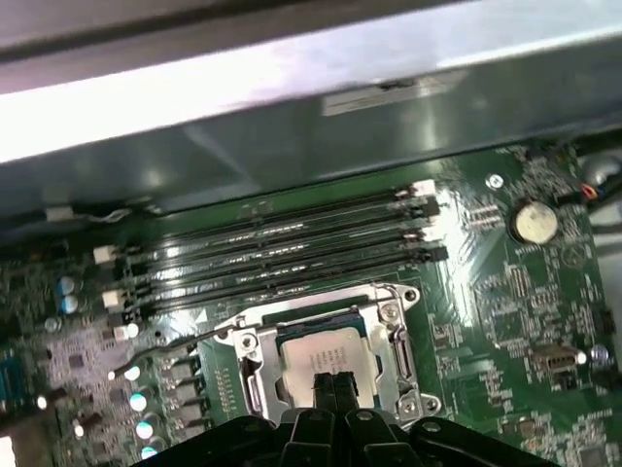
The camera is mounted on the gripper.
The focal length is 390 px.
quick q: the cpu seen at column 321, row 353 under 8 centimeters from the cam? Format: JSON
Answer: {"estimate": false}
Find the real distance, not the image one, between the coin battery seen at column 534, row 222 and the cpu seen at column 321, row 353. Answer in centimetres. Format: JSON
Answer: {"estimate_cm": 12.1}
From where this photo was taken, how far away is the surface at column 566, row 266? Answer in centimetres. Format: JSON
Answer: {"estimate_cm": 19.2}
What's the range from the camera to the coin battery seen at column 534, row 222? Answer in centimetres. Format: JSON
Answer: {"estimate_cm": 18.5}
